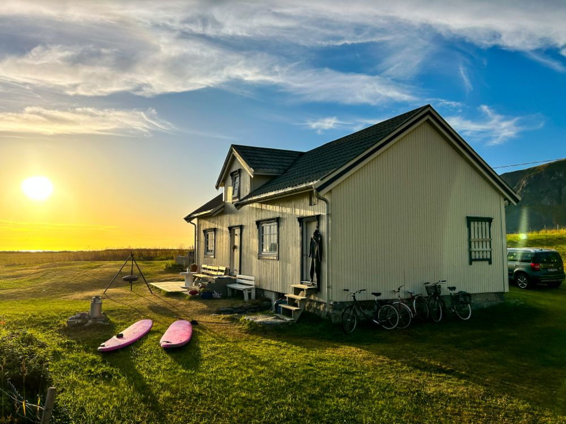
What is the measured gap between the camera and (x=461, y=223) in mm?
13758

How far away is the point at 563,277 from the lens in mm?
18969

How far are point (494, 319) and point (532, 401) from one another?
6.68m

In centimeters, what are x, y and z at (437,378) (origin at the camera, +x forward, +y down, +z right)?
(741, 294, 272)

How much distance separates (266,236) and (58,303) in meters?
8.45

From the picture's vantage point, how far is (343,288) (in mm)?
11453

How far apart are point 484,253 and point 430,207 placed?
2.86 metres

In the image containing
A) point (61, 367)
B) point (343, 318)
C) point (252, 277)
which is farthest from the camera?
point (252, 277)

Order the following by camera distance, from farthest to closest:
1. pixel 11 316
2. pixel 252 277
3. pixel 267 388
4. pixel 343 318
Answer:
pixel 252 277 → pixel 11 316 → pixel 343 318 → pixel 267 388

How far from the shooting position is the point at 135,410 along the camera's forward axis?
6035mm

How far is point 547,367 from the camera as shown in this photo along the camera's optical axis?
8422mm

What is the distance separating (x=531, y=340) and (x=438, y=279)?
316cm

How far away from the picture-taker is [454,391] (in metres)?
6.84

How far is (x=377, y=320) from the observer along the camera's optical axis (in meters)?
11.2

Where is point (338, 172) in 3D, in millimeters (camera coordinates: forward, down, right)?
(11492, -1092, 1525)

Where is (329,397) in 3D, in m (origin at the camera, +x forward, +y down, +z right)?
(6.41, 2.83, 0.71)

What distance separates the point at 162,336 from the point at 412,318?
7.00 meters

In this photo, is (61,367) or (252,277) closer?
(61,367)

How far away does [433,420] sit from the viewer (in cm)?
584

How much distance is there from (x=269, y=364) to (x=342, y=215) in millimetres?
5075

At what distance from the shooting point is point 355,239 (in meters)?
11.8

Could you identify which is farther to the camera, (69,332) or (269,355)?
(69,332)

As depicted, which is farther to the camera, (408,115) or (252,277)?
(252,277)
